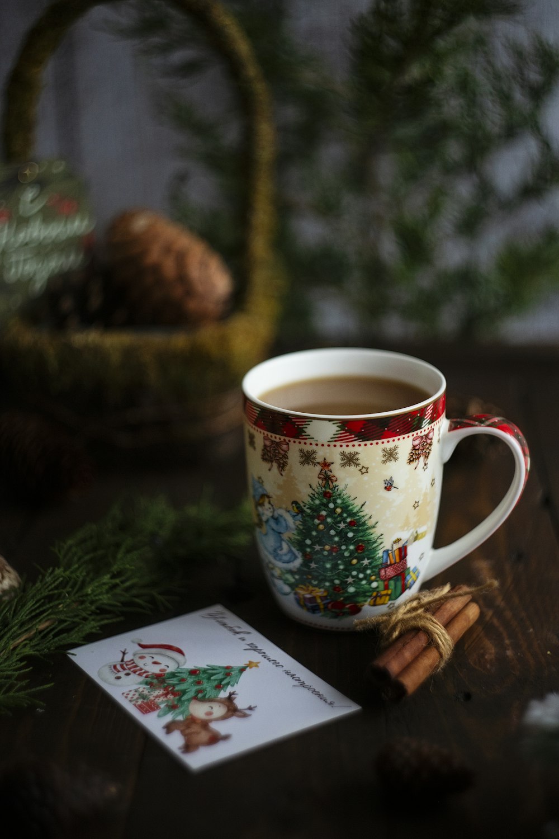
<question>In terms of distance to the camera, which is greater: the twine bow or the pine cone at pixel <166, 272>?</question>
<answer>the pine cone</answer>
<question>In terms of distance to the camera, which is greater: the point at <257, 117> or the cinnamon stick bundle?</question>
<answer>the point at <257, 117></answer>
<question>In terms of distance to the camera, which is greater: the point at <319, 116> or the greeting card?</question>
<answer>the point at <319, 116></answer>
<question>In terms of distance to the camera, which is greater: the point at <212, 232> or the white ceramic mug?</question>
<answer>the point at <212, 232></answer>
<question>Range to the point at <227, 154>?</question>
<answer>roughly 32.8 inches</answer>
<question>Taking depth into account, what's the distance between the pine cone at pixel <166, 272> and the twine bow at pixel <421, 617>?</question>
<answer>roughly 11.3 inches</answer>
